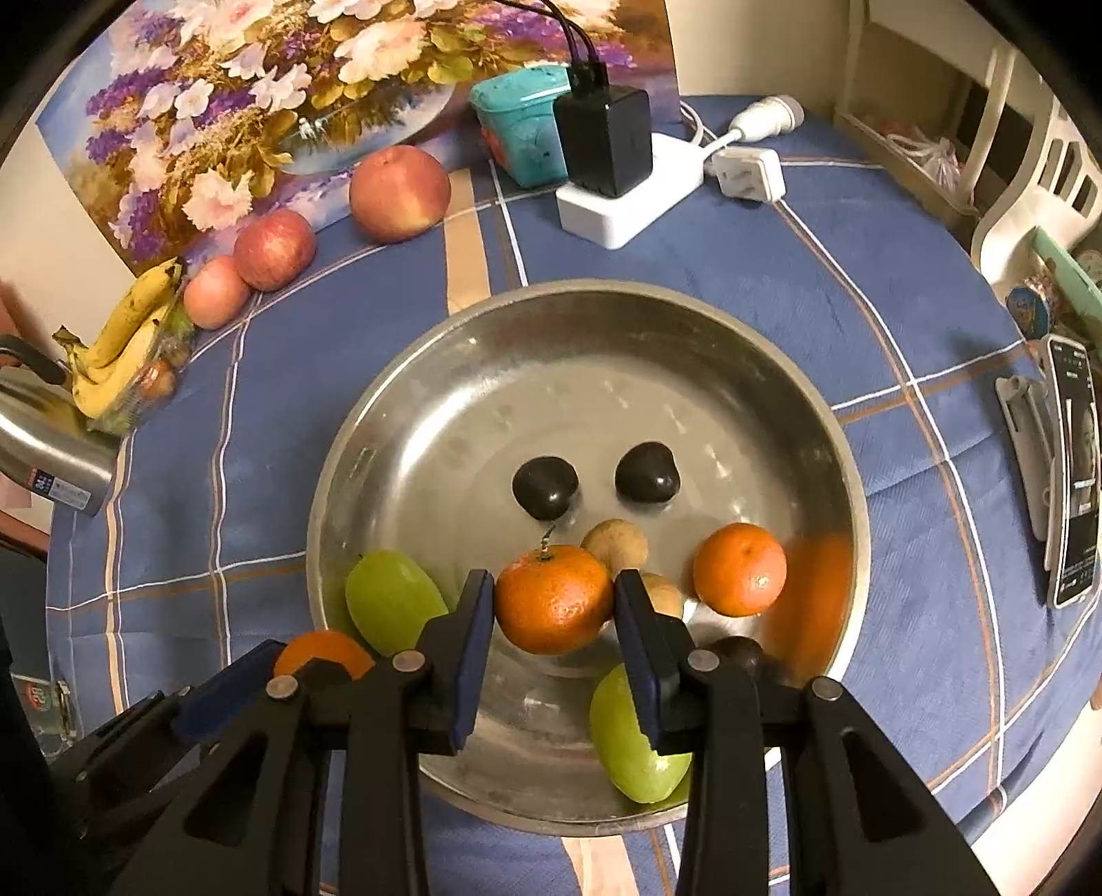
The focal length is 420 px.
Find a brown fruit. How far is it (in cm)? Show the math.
Pixel: (618, 542)
Opposite edges: (597, 524), (640, 568)
Apparent span = sqrt((640 - 597)**2 + (568 - 524)**2) = 62 px
True span ~ 2.3 cm
Depth = focal length * true span / apparent span = 420 * 2.3 / 62 = 15.6 cm
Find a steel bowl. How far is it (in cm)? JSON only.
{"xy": [579, 371], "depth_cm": 20.3}
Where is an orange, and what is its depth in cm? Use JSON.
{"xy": [740, 567], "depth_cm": 13.6}
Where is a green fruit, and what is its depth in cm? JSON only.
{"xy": [648, 776], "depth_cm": 11.0}
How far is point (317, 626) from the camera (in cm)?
15.4
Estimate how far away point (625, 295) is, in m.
0.181
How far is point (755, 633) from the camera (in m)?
0.151
